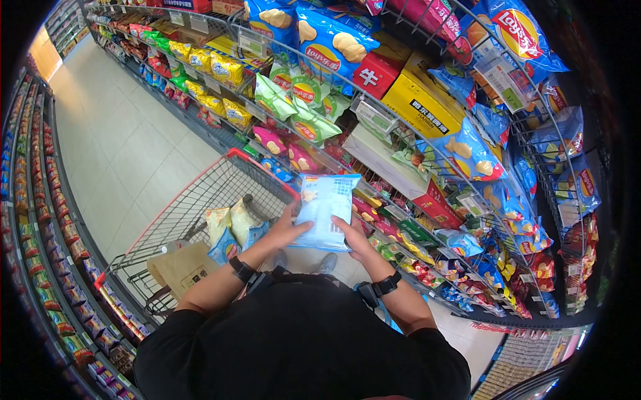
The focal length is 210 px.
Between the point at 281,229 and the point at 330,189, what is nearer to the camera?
the point at 281,229

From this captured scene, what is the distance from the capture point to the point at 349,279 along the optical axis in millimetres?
1342

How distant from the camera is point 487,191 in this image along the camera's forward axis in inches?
13.36

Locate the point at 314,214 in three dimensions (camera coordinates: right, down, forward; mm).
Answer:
(7, 66, 489)

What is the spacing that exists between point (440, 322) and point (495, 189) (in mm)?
1641

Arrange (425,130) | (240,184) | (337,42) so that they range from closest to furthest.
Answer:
(337,42), (425,130), (240,184)

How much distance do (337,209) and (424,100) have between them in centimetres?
33.9

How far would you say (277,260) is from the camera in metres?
1.264

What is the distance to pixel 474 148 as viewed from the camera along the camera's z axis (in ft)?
0.990

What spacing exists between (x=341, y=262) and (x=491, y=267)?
0.983 m

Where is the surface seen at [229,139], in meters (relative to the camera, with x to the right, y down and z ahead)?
(-0.549, -0.316, 1.280)

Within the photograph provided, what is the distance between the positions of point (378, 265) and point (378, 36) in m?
0.639

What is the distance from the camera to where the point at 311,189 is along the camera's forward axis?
521mm

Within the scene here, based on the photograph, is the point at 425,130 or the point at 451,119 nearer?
the point at 451,119

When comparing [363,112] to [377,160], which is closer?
[363,112]

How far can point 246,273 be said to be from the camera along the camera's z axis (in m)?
0.389

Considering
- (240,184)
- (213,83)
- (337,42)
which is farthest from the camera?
(240,184)

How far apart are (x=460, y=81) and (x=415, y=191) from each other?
0.444 metres

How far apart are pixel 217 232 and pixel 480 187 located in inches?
37.93

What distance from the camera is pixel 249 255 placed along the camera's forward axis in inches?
15.72

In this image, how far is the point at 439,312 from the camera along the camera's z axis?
1.194m

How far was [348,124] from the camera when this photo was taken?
878 millimetres

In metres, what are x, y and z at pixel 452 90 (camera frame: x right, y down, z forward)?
(0.371, -0.253, 0.401)
